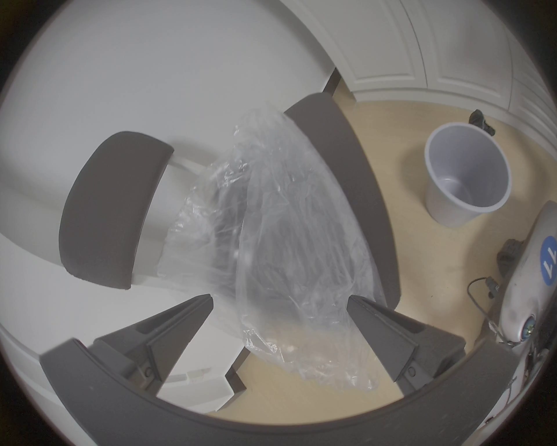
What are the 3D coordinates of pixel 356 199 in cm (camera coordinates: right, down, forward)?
(8.1, -2.5, 14.2)

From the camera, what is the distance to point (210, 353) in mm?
529

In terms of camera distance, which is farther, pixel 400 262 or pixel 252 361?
pixel 252 361

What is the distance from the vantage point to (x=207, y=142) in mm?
497

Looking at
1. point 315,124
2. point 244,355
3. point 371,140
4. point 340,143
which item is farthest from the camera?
point 244,355

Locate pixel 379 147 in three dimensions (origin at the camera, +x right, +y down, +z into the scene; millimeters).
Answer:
(443, -333, 534)

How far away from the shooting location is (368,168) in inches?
5.73

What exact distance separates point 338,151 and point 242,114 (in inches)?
22.16

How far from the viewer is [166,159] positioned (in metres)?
0.323

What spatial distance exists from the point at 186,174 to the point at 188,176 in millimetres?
13

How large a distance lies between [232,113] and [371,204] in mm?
631

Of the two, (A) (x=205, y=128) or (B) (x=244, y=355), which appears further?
(B) (x=244, y=355)

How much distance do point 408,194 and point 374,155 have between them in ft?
0.751

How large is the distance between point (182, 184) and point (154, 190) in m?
0.215

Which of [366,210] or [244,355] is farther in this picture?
[244,355]

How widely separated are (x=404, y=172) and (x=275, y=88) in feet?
2.217

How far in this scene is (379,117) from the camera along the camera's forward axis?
1.807ft

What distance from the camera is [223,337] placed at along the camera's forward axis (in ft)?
1.876

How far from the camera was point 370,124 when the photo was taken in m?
0.579

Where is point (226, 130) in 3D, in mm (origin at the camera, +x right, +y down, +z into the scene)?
(-207, -373, 522)

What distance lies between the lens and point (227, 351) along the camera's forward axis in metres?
0.601

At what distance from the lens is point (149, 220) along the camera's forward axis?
1.463 ft

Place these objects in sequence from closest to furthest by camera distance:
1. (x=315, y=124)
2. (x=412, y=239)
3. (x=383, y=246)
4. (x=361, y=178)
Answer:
1. (x=383, y=246)
2. (x=361, y=178)
3. (x=315, y=124)
4. (x=412, y=239)
